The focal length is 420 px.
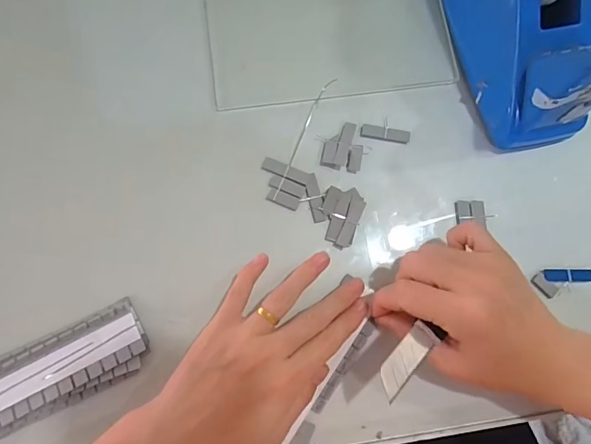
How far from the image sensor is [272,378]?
0.262 meters

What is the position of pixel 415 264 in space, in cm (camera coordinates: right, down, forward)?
(7.9, 2.8, 27.7)

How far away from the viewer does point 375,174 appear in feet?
1.092

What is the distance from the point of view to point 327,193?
12.85 inches

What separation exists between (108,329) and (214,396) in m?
0.098

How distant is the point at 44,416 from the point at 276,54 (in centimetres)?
32.4

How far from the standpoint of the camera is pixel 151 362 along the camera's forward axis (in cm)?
29.8

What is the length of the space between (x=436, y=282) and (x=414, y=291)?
17 millimetres

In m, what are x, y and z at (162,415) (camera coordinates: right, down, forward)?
(-0.079, 0.114, 0.248)

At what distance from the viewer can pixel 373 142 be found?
13.20 inches

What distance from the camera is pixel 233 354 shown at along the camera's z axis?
0.269 m

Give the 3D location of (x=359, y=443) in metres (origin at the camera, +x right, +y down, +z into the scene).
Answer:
(0.045, 0.157, 0.297)

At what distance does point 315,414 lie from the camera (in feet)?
0.972

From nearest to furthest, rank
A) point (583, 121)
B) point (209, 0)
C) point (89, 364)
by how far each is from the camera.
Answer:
point (89, 364)
point (583, 121)
point (209, 0)

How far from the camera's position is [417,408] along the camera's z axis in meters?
0.306

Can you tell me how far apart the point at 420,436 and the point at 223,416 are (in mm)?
148

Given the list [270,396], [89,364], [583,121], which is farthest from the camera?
[583,121]

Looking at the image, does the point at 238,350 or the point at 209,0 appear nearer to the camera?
the point at 238,350

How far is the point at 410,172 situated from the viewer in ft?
1.113

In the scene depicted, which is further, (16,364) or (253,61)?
(253,61)

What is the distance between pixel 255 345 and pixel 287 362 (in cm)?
2.3

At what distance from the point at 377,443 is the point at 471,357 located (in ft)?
0.318

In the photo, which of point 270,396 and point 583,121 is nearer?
point 270,396
